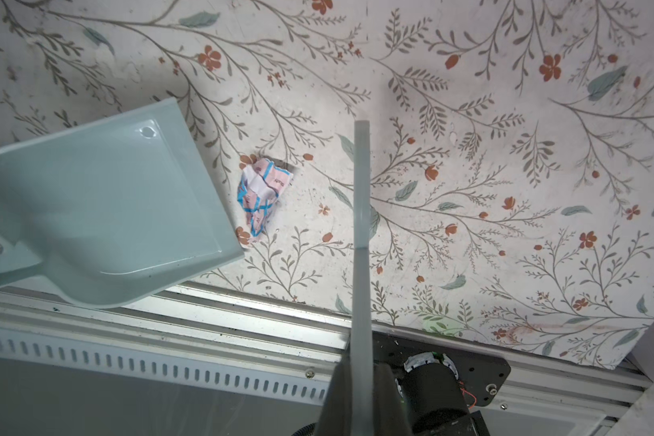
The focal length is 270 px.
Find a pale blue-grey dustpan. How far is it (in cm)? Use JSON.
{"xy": [107, 203], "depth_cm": 21.5}
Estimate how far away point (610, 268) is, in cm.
28.5
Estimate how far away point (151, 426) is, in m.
0.329
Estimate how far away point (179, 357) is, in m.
0.291
